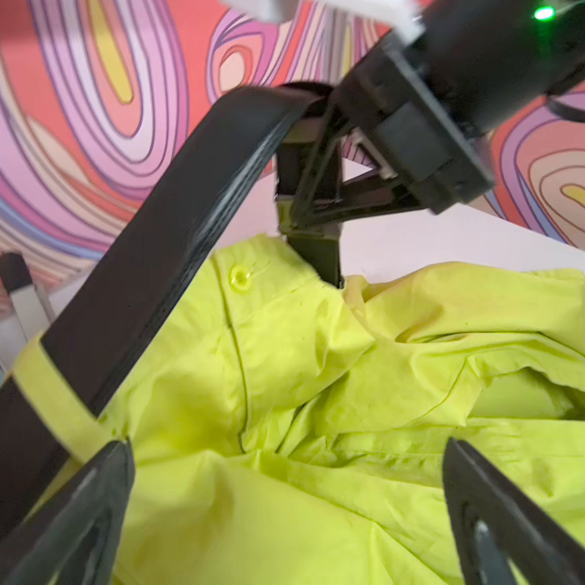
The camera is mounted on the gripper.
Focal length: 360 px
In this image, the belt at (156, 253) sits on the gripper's left.
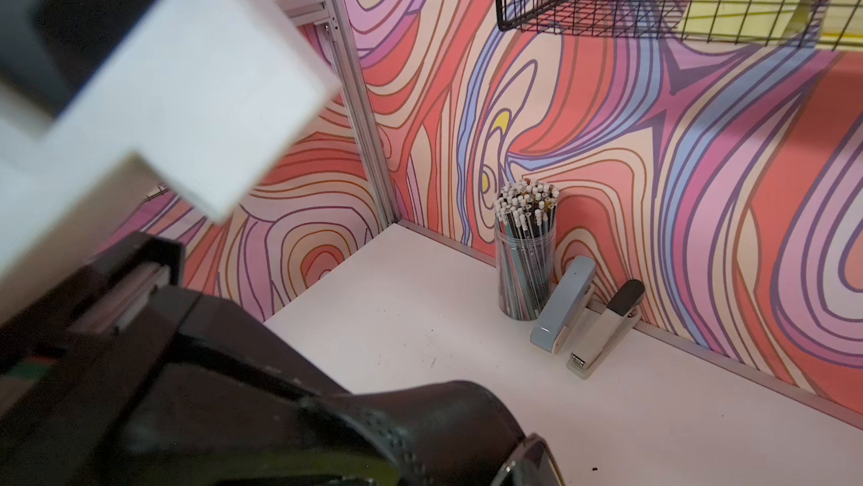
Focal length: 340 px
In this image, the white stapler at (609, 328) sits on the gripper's right.
